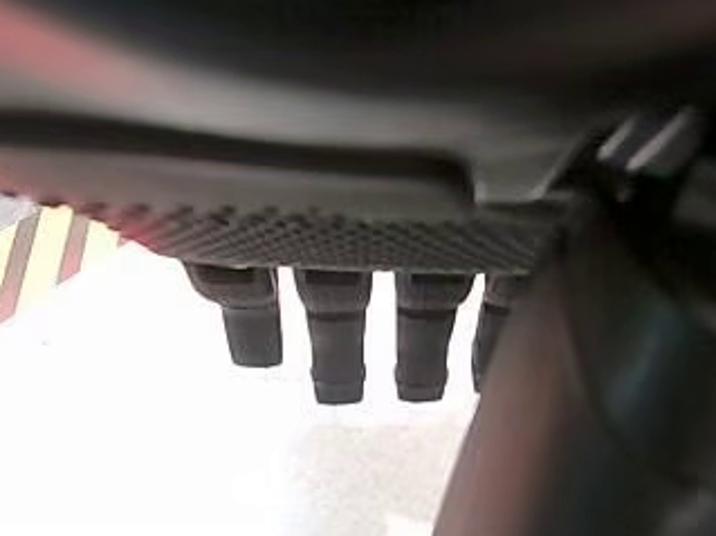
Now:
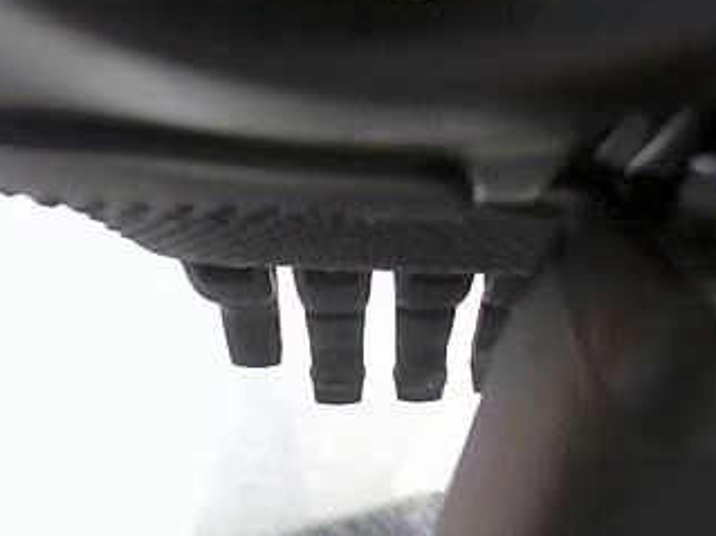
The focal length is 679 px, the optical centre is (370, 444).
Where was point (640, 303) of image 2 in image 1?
on the gripper
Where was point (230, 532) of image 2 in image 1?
out of view
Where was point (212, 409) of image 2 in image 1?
out of view
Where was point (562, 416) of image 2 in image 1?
on the gripper
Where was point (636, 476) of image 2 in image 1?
on the gripper
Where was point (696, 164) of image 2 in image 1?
on the gripper
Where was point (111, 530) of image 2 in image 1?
out of view
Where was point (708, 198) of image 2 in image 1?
on the gripper
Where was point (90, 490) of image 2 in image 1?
out of view
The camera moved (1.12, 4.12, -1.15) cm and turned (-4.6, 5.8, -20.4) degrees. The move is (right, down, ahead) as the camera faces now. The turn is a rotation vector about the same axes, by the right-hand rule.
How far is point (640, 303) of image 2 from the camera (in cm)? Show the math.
Match in image 1: it moves with the camera, so can't triangulate
Estimated depth: about 5.6 cm
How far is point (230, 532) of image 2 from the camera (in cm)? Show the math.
Match in image 1: out of view, so can't triangulate
Estimated depth: about 47.9 cm
